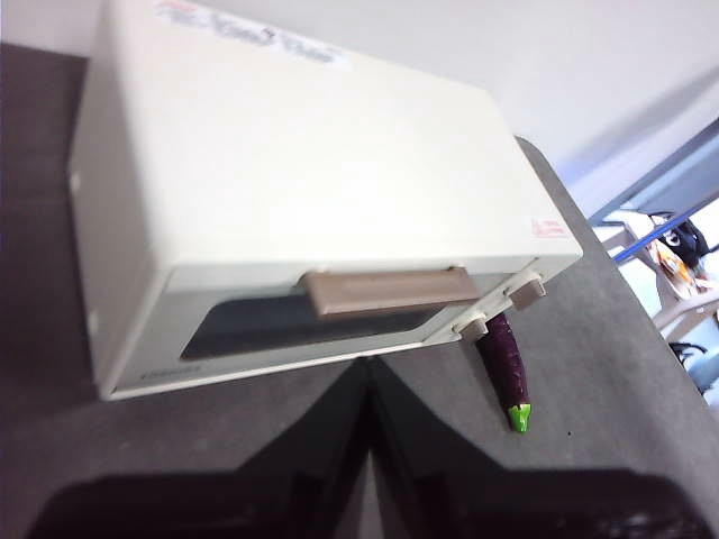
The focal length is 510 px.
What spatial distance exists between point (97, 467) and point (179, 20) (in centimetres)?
30.6

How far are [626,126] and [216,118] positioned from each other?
1.115 metres

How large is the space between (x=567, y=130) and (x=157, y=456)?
3.268 feet

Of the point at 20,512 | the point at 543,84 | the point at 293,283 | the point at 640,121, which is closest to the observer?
the point at 293,283

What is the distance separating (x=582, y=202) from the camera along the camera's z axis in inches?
58.48

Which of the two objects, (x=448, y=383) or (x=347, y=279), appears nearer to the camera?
(x=347, y=279)

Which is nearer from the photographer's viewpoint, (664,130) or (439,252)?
(439,252)

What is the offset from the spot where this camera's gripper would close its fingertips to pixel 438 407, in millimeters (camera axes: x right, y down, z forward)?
(73, 113, 410)

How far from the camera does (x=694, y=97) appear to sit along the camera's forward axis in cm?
115.6

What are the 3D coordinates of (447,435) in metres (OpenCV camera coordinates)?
(0.014, 0.029, 0.090)

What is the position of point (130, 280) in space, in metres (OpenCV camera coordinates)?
(-0.123, 0.005, 0.265)

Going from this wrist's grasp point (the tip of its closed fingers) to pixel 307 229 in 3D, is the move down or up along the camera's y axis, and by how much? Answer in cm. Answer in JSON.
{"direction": "up", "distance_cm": 5.3}

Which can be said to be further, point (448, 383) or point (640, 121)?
point (640, 121)

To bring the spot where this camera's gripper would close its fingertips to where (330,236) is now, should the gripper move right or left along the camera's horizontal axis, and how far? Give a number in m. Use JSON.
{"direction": "left", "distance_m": 0.022}

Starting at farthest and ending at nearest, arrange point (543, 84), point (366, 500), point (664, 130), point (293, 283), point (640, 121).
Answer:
point (664, 130) > point (640, 121) > point (543, 84) > point (366, 500) > point (293, 283)

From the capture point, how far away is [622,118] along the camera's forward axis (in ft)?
3.661

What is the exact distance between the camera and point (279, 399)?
0.450 metres

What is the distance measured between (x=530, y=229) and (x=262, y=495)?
393mm

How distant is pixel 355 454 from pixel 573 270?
81.4 cm

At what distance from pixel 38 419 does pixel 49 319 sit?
0.078 m

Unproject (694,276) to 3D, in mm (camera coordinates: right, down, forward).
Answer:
(1135, 22, 1781)

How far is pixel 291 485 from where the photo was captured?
56mm

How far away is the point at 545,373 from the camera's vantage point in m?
0.658

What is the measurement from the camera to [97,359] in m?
0.346

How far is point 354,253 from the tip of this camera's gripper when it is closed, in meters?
0.178

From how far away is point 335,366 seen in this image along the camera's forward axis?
0.497 meters

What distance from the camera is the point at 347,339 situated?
437 millimetres
